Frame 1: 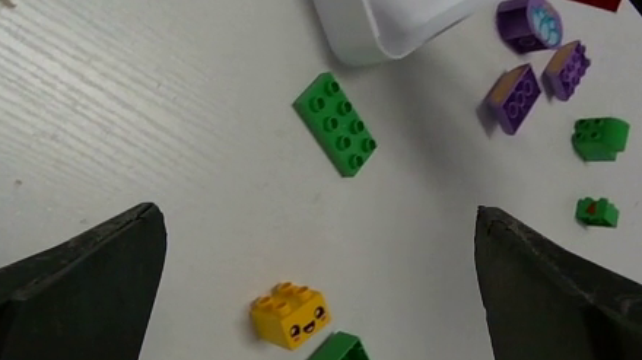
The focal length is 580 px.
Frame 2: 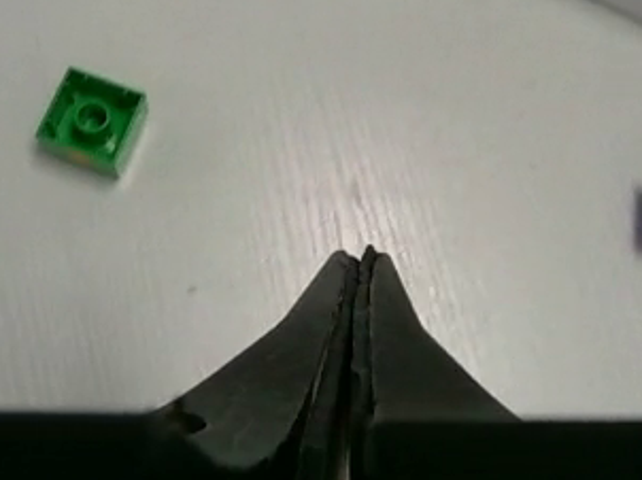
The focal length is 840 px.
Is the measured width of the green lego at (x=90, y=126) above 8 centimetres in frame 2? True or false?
False.
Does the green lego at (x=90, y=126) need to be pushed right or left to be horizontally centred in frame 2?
right
